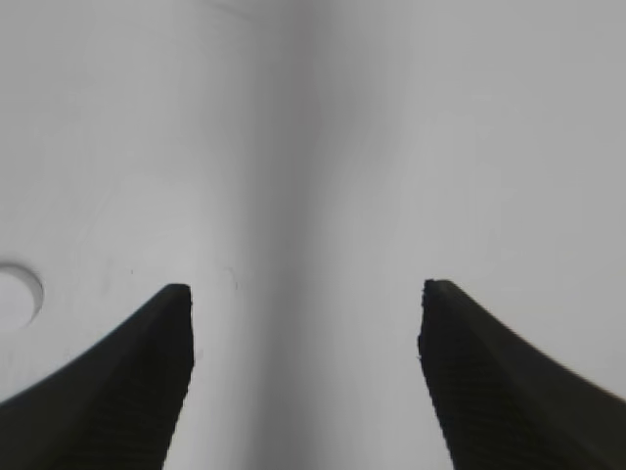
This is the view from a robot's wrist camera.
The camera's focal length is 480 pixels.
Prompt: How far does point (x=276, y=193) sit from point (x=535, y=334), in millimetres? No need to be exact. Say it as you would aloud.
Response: two hundred six millimetres

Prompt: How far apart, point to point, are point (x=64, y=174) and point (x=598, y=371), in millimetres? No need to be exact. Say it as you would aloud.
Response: three hundred eighty-one millimetres

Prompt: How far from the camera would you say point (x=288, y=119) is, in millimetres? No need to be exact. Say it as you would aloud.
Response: two hundred ninety-two millimetres

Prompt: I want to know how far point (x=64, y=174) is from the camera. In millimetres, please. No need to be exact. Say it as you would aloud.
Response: two hundred eighty millimetres

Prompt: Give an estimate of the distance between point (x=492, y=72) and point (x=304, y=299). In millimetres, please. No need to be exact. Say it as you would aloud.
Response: one hundred eighty-seven millimetres

